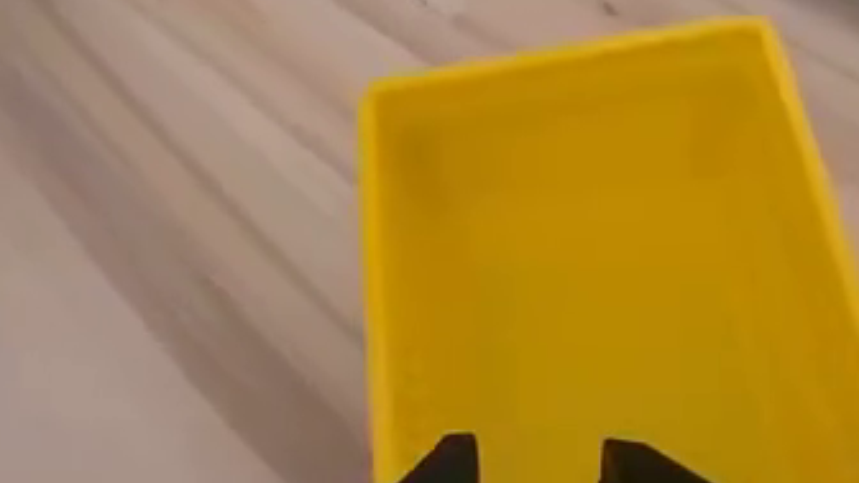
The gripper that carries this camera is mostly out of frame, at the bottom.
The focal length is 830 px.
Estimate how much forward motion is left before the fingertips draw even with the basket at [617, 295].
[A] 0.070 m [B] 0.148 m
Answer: B
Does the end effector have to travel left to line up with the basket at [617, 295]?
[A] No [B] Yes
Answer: A
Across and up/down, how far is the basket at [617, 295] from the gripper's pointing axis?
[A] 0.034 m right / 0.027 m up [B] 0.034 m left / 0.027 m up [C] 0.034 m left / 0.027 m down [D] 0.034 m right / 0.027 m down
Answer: D
